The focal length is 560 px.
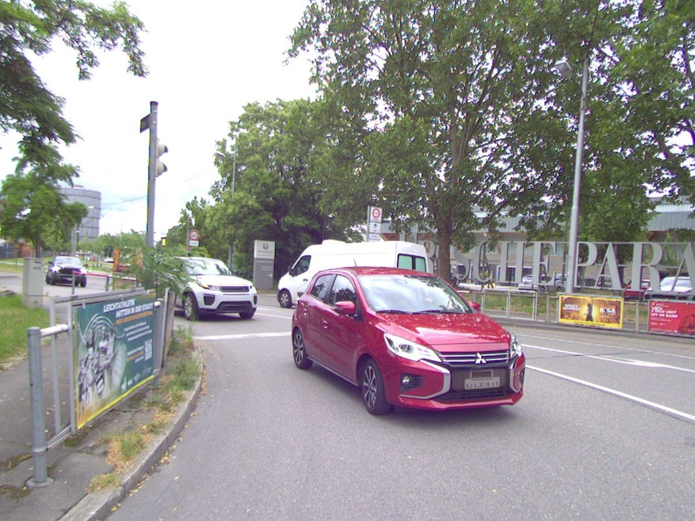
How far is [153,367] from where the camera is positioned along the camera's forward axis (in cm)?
556

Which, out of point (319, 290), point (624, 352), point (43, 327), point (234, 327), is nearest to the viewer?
point (43, 327)

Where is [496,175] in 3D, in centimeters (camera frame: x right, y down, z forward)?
(752, -413, 2924)

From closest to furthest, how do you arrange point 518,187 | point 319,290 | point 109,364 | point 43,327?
point 43,327 → point 109,364 → point 319,290 → point 518,187

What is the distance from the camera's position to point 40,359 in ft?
11.0

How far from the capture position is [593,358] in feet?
31.0

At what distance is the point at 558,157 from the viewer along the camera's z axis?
2674 centimetres

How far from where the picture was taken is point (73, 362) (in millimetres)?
3789

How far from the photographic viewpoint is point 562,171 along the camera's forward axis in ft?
101

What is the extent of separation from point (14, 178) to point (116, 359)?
59819 millimetres

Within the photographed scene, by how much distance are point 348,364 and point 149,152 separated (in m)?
4.04

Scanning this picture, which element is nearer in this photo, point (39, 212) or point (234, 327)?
point (234, 327)

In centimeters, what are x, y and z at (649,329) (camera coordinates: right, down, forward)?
(872, 196, 1688)

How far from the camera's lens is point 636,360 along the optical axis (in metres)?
9.61

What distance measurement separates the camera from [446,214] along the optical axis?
1100 inches

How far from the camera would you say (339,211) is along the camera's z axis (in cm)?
2603

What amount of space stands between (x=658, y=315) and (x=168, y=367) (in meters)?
14.8

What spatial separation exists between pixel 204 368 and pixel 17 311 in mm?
5723

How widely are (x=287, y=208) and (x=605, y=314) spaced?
85.4ft

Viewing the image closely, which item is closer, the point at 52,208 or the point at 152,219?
the point at 152,219

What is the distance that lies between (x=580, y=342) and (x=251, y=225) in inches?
994

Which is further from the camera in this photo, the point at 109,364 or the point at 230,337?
the point at 230,337

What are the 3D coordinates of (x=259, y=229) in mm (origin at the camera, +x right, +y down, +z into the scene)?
(-6276, -2143, 39343)
